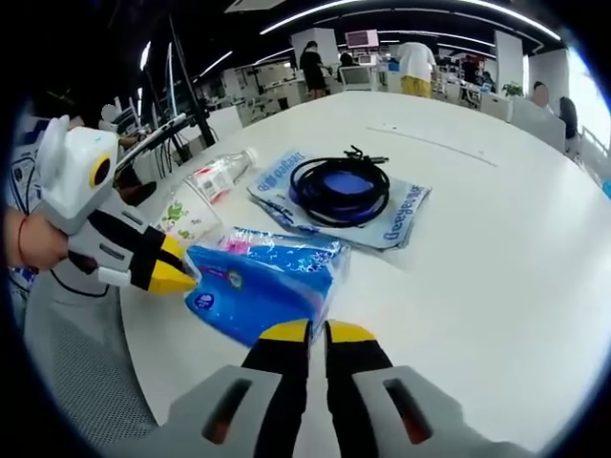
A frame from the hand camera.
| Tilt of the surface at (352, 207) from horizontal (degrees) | 35 |
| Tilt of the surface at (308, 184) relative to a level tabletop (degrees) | 13 |
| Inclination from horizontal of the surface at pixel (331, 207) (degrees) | 36 |
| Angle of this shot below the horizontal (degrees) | 44 |
